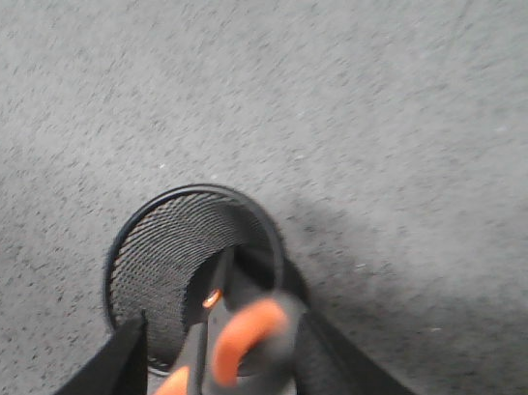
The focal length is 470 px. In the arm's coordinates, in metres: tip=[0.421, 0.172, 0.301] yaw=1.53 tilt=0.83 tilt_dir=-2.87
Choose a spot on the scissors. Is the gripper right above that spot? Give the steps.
Scissors: at (232, 367)
Spot straight below the gripper: (270, 370)
Offset right in the image ≈ -0.011 m
Offset up in the image ≈ 0.002 m
Image right, in the arm's axes = (cos(yaw), sin(yaw)) = (cos(1.53), sin(1.53)) = (0.041, 0.999)
Image up, in the arm's axes = (-sin(yaw), cos(yaw)) = (-0.999, 0.041)
Move = offset right × image right + offset up × image up = -0.011 × (0.041, 0.999) + 0.002 × (-0.999, 0.041) = (-0.002, -0.011) m
New position = tip + move = (0.421, 0.172) + (-0.002, -0.011) = (0.419, 0.161) m
Distance to move = √((-0.002)² + (-0.011)²) = 0.011 m
Lined up (within 0.02 m)? 0.011 < 0.02, so yes
